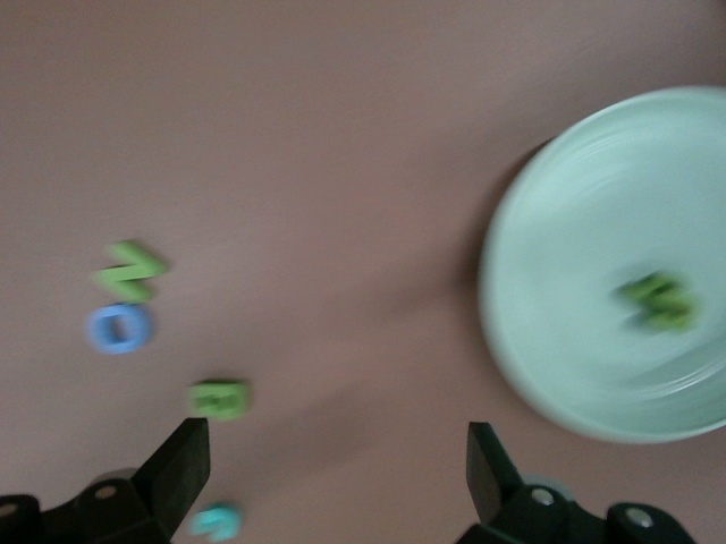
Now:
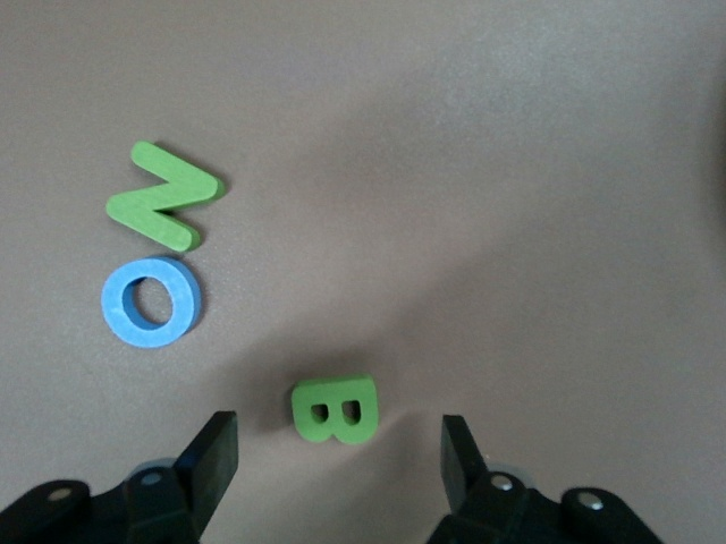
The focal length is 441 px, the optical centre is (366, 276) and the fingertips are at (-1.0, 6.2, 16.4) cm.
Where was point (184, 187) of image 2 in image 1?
[141, 268]
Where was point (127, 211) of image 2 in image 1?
[106, 279]
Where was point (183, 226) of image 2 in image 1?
[139, 289]
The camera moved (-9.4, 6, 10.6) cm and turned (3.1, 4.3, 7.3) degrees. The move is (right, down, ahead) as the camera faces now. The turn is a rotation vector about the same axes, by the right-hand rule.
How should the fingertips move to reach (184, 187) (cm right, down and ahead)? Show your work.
Same point in image 1: (141, 268)
Lens distortion: small
With the camera's turn undone = (141, 268) rotated by (-3.1, -4.3, -7.3) degrees = (99, 324)
Shift in y = 324 − 187 = 137 px
Pixels from centre = 324 − 276 = 48 px
Depth = (focal length × move down − pixels from centre × move ahead) ÷ shift = (441 × 6 − 48 × 10.6) ÷ 137 = (2646 − 508.8) ÷ 137 = 2137.2 ÷ 137 = 15.6 cm
Right of the camera = (x − centre x) × depth ÷ focal length = (184 − 366) × 15.6 ÷ 441 = -6.4 cm
Down from the camera = (y − centre y) × depth ÷ focal length = (187 − 276) × 15.6 ÷ 441 = -3.1 cm
From the fingertips = (right, down, depth) − fingertips = (-6.4, -3.1, 15.6) − (-1.0, 6.2, 16.4) = (-5.4, -9.3, -0.8) cm
Between the fingers? no
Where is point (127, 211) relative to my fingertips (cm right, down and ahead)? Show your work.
Same point in image 1: (106, 279)
Lens distortion: small
With the camera's turn undone = (106, 279) rotated by (-3.1, -4.3, -7.3) degrees = (62, 341)
Shift in y = 341 − 211 = 130 px
Pixels from centre = 341 − 276 = 65 px
Depth = (focal length × move down − pixels from centre × move ahead) ÷ shift = (441 × 6 − 65 × 10.6) ÷ 130 = (2646 − 689) ÷ 130 = 1957 ÷ 130 = 15.1 cm
Right of the camera = (x − centre x) × depth ÷ focal length = (127 − 366) × 15.1 ÷ 441 = -8.2 cm
Down from the camera = (y − centre y) × depth ÷ focal length = (211 − 276) × 15.1 ÷ 441 = -2.2 cm
From the fingertips = (right, down, depth) − fingertips = (-8.2, -2.2, 15.1) − (-1.0, 6.2, 16.4) = (-7.2, -8.4, -1.3) cm
Between the fingers? no
